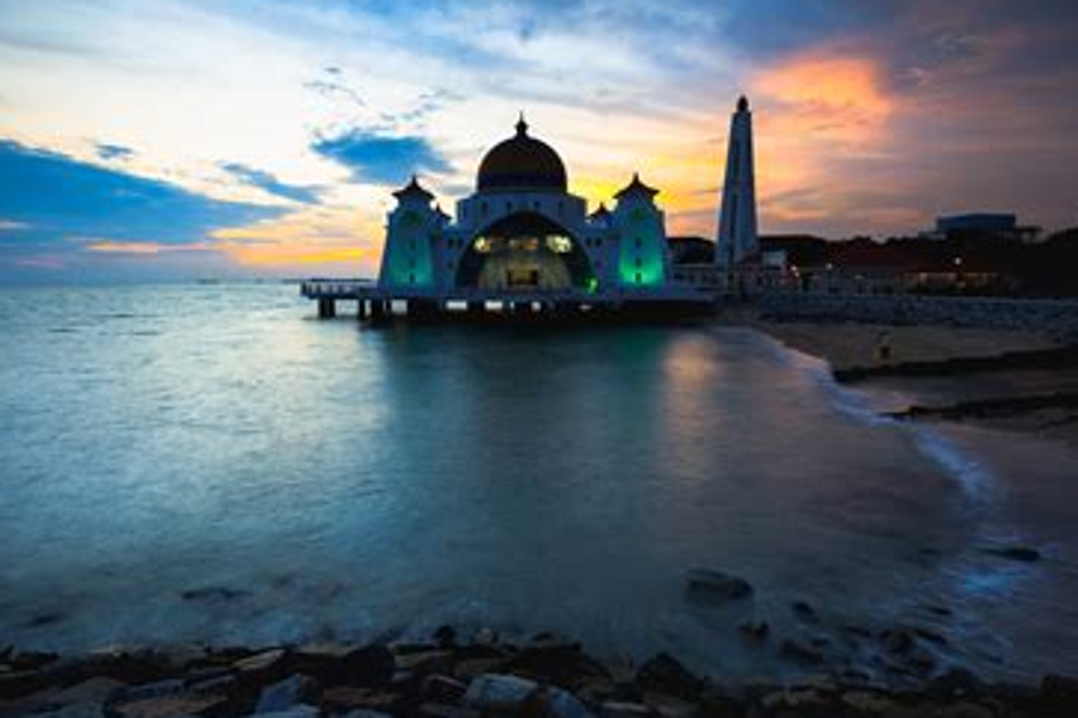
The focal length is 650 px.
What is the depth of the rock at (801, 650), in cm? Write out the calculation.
Edge pixels: (778, 647), (824, 657)
Physical span ≈ 38.1 cm
Span in the image = √((824 − 778)² + (657 − 647)²) = 47 px
Distance = focal length × physical span ÷ span in the image = 650 × 38.1 ÷ 47 = 526.9 cm
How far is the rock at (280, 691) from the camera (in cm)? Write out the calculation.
Edge pixels: (255, 706), (311, 682)
Physical span ≈ 40.0 cm
Span in the image = √((311 − 255)² + (706 − 682)²) = 61 px
Distance = focal length × physical span ÷ span in the image = 650 × 40.0 ÷ 61 = 426.2 cm
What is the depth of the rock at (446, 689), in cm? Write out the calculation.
Edge pixels: (421, 683), (465, 694)
Physical span ≈ 31.0 cm
Span in the image = √((465 − 421)² + (694 − 683)²) = 45 px
Distance = focal length × physical span ÷ span in the image = 650 × 31.0 ÷ 45 = 447.8 cm
